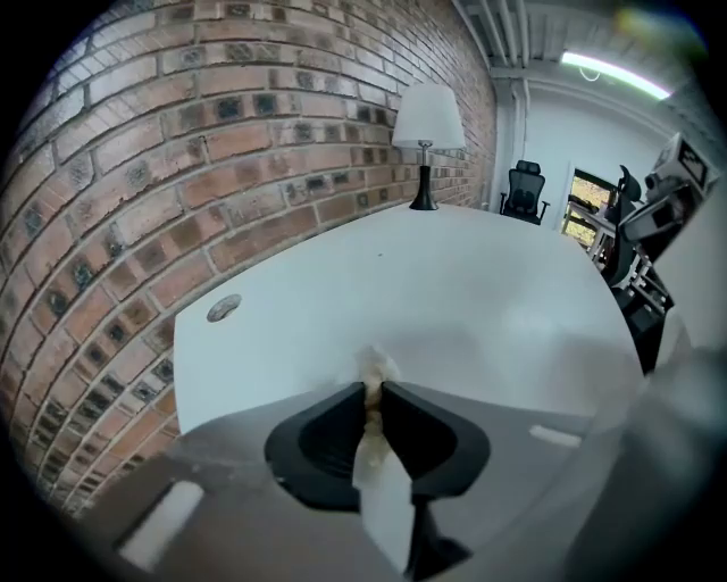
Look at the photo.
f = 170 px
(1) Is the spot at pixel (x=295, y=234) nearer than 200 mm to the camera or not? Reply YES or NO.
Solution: NO
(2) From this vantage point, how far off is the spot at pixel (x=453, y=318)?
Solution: 160 mm
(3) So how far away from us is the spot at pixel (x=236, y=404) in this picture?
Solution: 107 mm
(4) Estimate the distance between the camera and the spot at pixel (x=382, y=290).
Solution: 203 mm
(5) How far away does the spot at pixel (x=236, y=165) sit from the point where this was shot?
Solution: 203 mm
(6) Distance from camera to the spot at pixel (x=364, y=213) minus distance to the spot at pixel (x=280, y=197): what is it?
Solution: 187 mm
